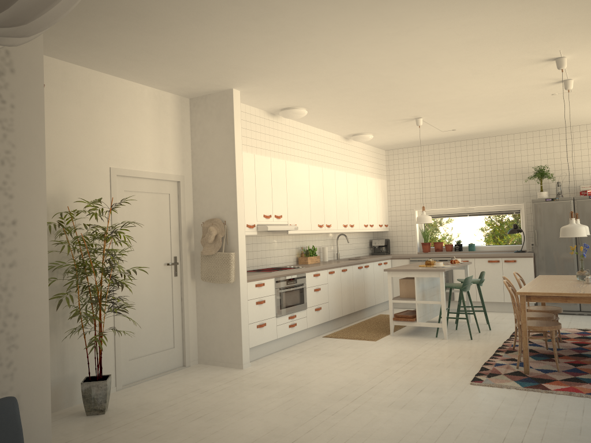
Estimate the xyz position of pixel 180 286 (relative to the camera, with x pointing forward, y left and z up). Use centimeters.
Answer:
(542, 121, -73)

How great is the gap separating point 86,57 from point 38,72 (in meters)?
2.21

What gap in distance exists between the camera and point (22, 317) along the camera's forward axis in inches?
84.9

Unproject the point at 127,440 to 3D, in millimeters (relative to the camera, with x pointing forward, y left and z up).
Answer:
(3455, 1132, -1504)

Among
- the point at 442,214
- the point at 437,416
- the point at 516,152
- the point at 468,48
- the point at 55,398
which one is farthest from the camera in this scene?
the point at 442,214

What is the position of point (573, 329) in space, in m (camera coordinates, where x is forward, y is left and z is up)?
(6.50, -3.53, -1.42)

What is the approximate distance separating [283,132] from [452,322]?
12.0 feet

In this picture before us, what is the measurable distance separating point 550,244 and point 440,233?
6.44ft

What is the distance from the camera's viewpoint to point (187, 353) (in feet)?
17.7

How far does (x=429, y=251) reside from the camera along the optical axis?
9.26 m

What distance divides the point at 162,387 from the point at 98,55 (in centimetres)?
296

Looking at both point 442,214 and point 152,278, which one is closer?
point 152,278

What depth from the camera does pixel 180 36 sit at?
3.92m

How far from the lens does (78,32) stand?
3769 millimetres

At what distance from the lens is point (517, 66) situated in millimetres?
4973

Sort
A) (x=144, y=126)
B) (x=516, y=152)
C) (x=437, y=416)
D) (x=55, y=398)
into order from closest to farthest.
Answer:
(x=437, y=416) → (x=55, y=398) → (x=144, y=126) → (x=516, y=152)

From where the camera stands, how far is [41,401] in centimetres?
220

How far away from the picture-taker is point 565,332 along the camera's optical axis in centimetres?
635

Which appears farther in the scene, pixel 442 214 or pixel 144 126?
pixel 442 214

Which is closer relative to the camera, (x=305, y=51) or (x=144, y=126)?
(x=305, y=51)

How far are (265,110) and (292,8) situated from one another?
9.19 feet

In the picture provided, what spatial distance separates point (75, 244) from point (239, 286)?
1.95 meters

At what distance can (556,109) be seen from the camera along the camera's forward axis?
6.90 metres
